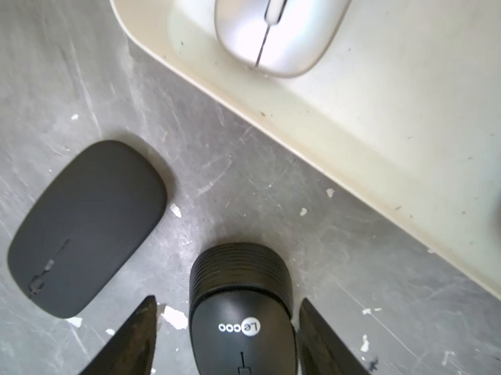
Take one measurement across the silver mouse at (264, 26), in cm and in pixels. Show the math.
Physical size ≈ 5.5 cm
Opposite edges: (215, 26), (337, 26)
Apparent size = 337 - 215 = 122 px
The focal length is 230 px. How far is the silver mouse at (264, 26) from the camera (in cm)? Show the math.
Depth = focal length * physical size / apparent size = 230 * 5.5 / 122 = 10.4 cm
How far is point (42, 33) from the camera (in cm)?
13.2
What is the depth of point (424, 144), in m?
0.118
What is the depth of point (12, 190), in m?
0.150
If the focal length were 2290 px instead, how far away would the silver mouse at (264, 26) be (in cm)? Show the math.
Depth = focal length * physical size / apparent size = 2290 * 5.5 / 122 = 103.2 cm
